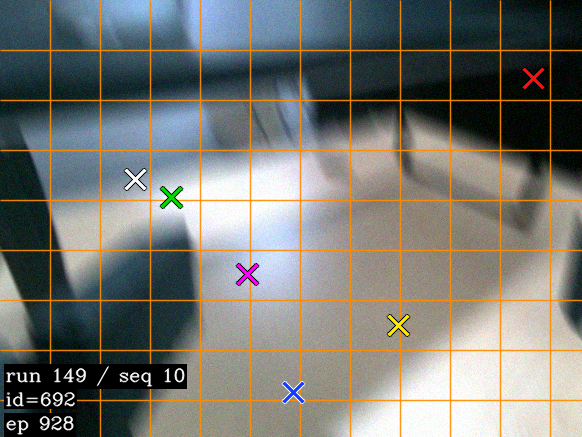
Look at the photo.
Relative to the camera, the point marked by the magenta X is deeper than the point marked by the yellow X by 6.6 cm.
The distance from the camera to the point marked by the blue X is 35.9 cm.
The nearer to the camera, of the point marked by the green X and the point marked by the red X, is the point marked by the green X.
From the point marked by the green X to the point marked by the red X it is 84.4 cm.
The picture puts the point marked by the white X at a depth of 209.3 cm.
